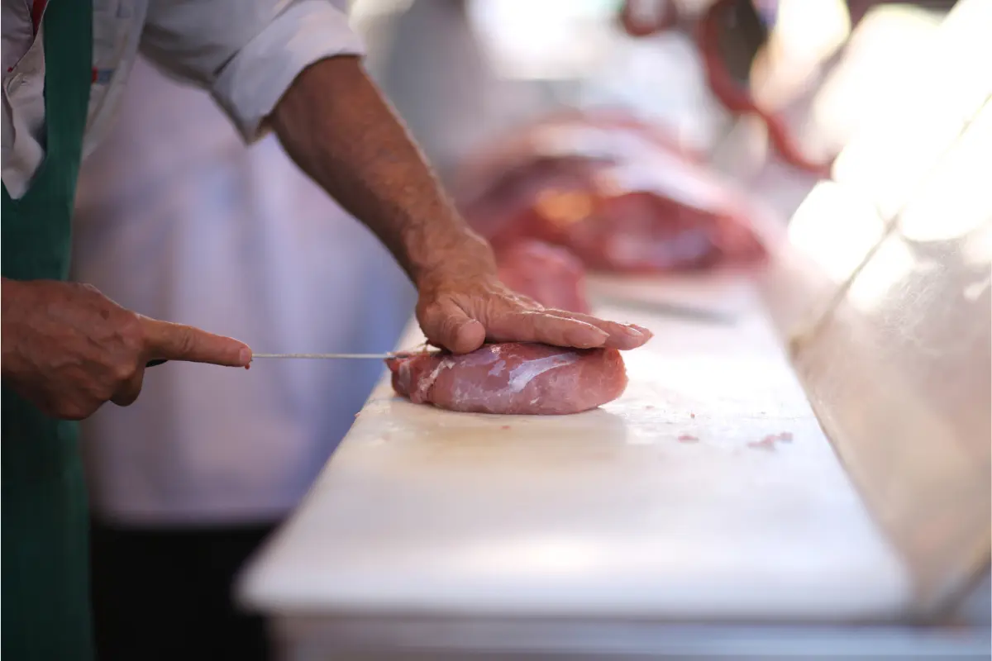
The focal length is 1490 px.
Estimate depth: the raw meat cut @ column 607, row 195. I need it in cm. 189.4 cm
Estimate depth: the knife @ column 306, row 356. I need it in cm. 114.8 cm
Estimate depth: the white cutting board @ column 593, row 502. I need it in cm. 98.0 cm
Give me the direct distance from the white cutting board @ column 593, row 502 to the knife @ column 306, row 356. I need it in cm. 28.5 cm
